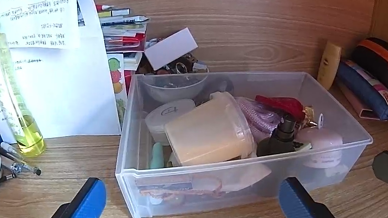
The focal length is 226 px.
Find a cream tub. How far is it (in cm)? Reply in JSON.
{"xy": [207, 134], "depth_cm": 18.8}
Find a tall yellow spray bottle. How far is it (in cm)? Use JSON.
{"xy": [9, 86], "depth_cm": 20.3}
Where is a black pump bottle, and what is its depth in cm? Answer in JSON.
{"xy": [281, 134], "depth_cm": 18.7}
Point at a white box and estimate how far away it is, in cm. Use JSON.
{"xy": [171, 47], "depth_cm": 30.7}
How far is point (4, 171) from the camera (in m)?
0.23
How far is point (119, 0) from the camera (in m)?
0.32
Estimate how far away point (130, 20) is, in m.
0.27
